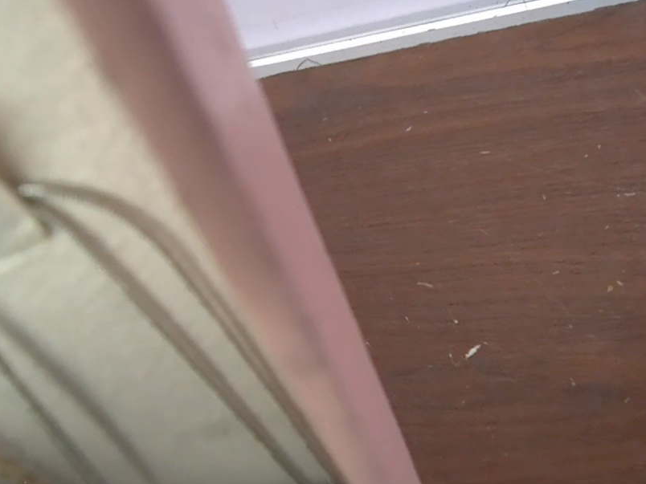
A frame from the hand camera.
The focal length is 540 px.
The spot at (494,59) is at a depth of 34.4 centimetres.
Between the spot at (594,212) and the spot at (46,141), the one more in the foreground is the spot at (46,141).
Relative to the camera, the spot at (634,35) sits at a depth of 33.0 centimetres.
